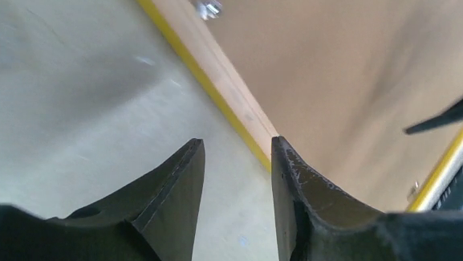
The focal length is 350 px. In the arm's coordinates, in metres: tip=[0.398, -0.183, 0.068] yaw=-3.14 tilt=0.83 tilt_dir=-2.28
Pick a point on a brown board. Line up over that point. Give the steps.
Brown board: at (360, 10)
Where the gripper would land: (183, 111)
Error right in the image: about 0.139 m
Error up in the image: about 0.054 m
Image right, in the arm's axes = (cos(yaw), sin(yaw)) = (cos(-3.14), sin(-3.14)) = (-1.000, -0.002)
Image up, in the arm's axes = (-sin(yaw), cos(yaw)) = (0.002, -1.000)
Move = error right * image right + error up * image up = 0.139 * (-1.000, -0.002) + 0.054 * (0.002, -1.000) = (-0.139, -0.054) m
Target = tip + move = (0.398, -0.183) + (-0.139, -0.054) = (0.259, -0.237) m
Distance to move = sqrt((-0.139)^2 + (-0.054)^2) = 0.149 m
Lined up to begin with (within 0.02 m)? 0.149 >= 0.02, so no
